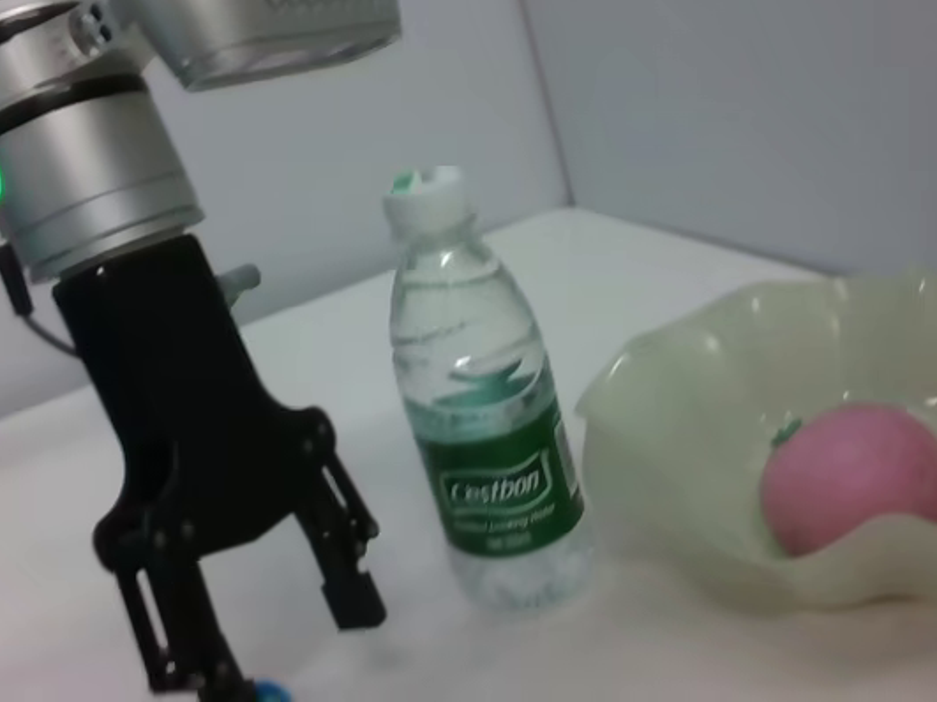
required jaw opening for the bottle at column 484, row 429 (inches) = 2.2
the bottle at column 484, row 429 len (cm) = 17.5
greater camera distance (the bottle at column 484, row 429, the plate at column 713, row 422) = plate
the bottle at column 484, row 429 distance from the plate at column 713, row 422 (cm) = 14.1
